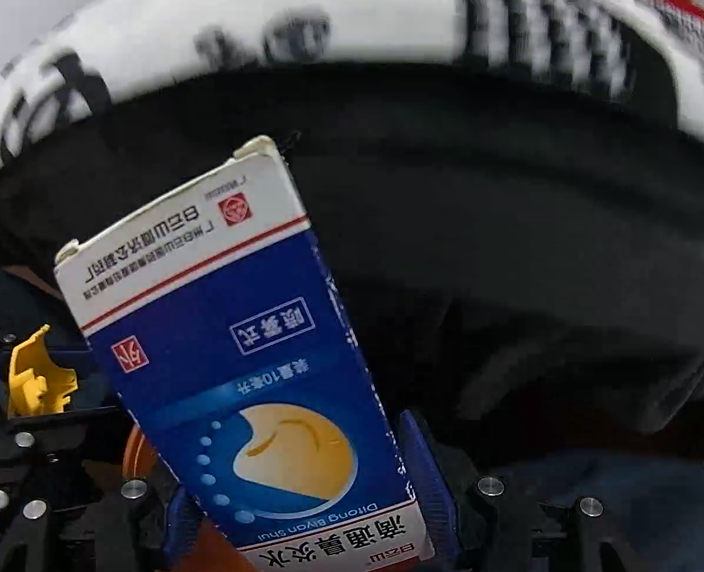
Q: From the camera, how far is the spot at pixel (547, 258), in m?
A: 0.184 m from the camera.
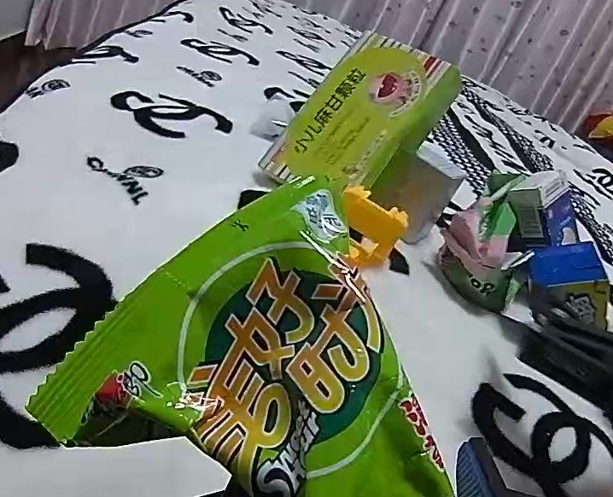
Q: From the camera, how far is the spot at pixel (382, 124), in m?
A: 0.360 m from the camera.
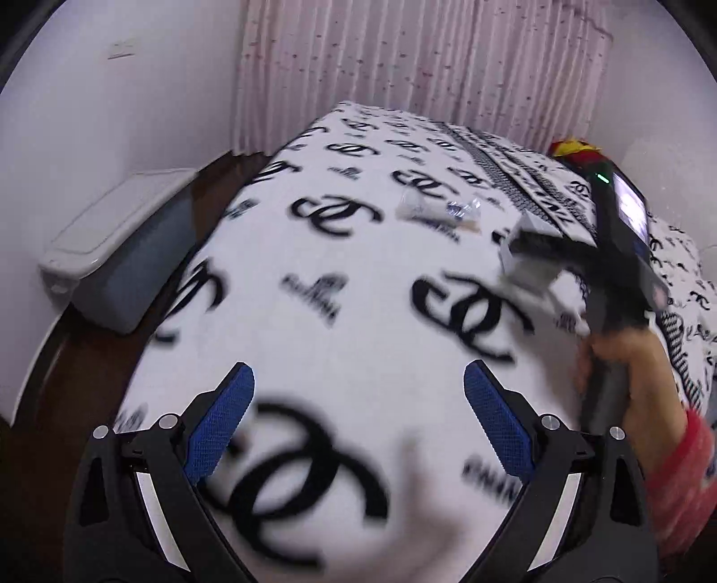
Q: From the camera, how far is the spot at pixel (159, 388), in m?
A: 0.151 m from the camera.
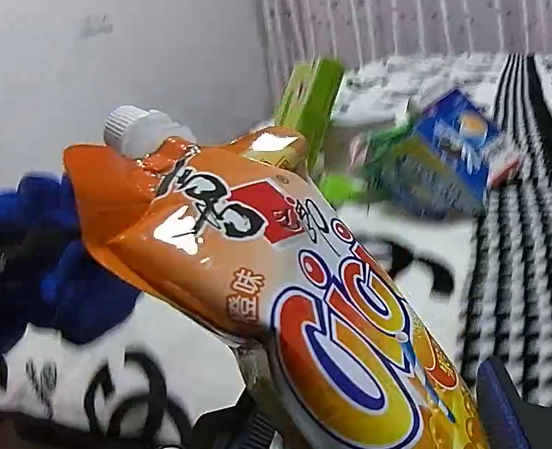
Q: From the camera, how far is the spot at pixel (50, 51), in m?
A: 1.394 m from the camera.
